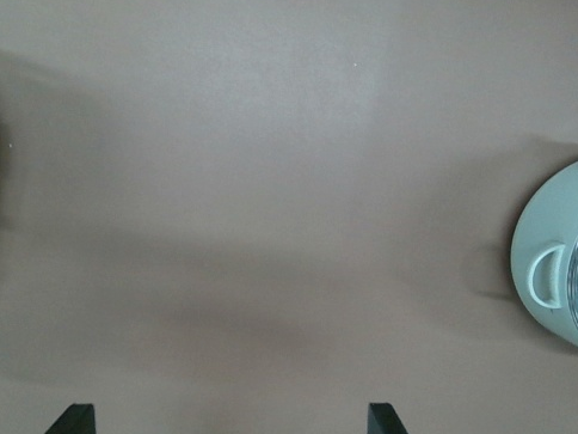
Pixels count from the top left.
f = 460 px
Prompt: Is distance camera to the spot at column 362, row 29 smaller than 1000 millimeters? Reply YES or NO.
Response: YES

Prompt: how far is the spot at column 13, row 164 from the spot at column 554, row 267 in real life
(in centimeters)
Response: roughly 64.7 centimeters

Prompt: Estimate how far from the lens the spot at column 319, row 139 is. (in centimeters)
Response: roughly 58.6 centimeters

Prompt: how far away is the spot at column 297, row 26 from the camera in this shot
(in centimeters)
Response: roughly 56.5 centimeters

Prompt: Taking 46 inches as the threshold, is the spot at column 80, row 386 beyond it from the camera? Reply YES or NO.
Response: NO

